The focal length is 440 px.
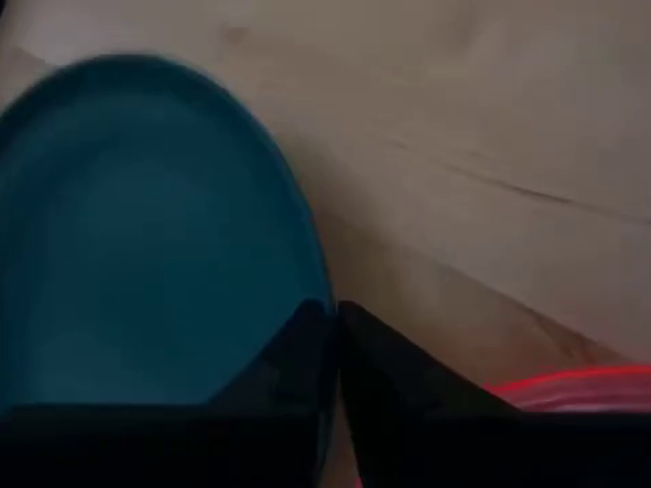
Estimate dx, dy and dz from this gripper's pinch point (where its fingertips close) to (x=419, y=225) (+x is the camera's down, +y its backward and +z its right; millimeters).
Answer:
(-25, -11, 22)

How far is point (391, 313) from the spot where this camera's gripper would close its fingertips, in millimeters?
18

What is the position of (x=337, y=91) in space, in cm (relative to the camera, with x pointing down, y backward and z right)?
(-4.9, -14.1, 0.3)

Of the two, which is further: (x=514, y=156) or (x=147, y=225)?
(x=147, y=225)

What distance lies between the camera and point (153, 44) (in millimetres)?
190

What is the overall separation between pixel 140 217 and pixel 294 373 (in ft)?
0.353

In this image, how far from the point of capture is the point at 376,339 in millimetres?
82

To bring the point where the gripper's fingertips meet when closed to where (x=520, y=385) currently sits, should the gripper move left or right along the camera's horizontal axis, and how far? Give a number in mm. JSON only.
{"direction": "right", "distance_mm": 41}

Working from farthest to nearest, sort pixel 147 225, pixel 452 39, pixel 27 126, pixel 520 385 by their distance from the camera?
pixel 27 126 > pixel 147 225 > pixel 452 39 > pixel 520 385

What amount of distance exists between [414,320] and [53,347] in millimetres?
138

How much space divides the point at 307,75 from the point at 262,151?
0.124 ft

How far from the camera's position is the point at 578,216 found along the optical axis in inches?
4.10

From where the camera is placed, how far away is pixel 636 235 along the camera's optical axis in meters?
0.098

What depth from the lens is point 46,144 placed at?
0.553 ft

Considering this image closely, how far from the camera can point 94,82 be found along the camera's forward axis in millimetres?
157

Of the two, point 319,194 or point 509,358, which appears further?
point 319,194

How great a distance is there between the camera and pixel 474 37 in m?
0.123

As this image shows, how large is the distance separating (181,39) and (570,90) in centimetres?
14.9

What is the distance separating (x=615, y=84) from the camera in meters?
0.105

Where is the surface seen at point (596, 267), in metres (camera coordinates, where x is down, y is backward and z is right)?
(0.005, -0.101, 0.060)

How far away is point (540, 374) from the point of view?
0.333ft

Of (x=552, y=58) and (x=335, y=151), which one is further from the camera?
(x=335, y=151)

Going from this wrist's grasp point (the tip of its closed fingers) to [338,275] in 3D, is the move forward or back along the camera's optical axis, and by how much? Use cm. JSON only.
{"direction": "forward", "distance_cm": 2.0}

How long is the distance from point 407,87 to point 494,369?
81 millimetres

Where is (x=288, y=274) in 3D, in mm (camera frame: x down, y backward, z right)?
(9, -123, -11)

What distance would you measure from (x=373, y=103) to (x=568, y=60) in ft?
0.166

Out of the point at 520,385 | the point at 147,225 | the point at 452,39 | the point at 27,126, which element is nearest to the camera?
the point at 520,385
